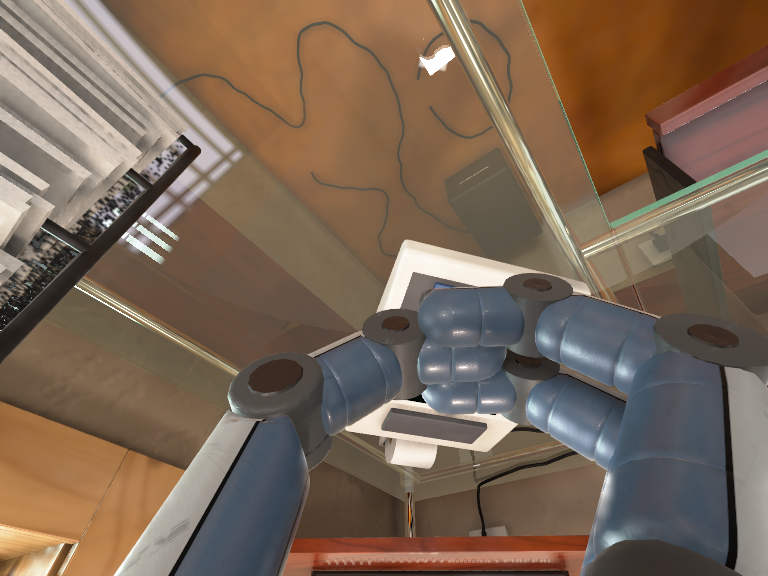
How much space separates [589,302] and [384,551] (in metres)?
0.454

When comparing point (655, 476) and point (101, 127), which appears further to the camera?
point (101, 127)

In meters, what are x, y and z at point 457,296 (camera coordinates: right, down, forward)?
(0.018, 0.002, 0.090)

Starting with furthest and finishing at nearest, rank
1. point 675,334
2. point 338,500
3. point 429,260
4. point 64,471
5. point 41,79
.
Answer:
point 338,500 > point 64,471 > point 429,260 > point 41,79 > point 675,334

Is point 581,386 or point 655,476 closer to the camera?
point 655,476

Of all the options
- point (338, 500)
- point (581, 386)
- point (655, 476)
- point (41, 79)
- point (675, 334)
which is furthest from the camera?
point (338, 500)

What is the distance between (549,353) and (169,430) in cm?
64.1

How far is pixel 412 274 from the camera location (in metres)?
0.349

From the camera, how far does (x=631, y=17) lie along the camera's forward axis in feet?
2.727

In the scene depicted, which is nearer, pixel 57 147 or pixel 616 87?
pixel 57 147

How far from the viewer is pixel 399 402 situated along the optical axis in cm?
41.6

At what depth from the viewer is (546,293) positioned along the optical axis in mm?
87

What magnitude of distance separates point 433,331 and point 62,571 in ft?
1.858

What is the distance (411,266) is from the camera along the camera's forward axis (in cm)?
34.6

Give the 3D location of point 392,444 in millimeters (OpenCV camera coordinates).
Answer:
(12, 212, 498)

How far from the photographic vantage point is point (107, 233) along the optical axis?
8.11 inches

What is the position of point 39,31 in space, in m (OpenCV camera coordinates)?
(-0.207, -0.154, 0.221)

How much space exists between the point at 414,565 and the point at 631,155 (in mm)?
1144

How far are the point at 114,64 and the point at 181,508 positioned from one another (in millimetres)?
305

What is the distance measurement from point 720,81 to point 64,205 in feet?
1.833

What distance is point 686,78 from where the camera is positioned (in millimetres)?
910

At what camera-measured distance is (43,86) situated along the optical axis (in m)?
0.194

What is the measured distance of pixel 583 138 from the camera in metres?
1.016
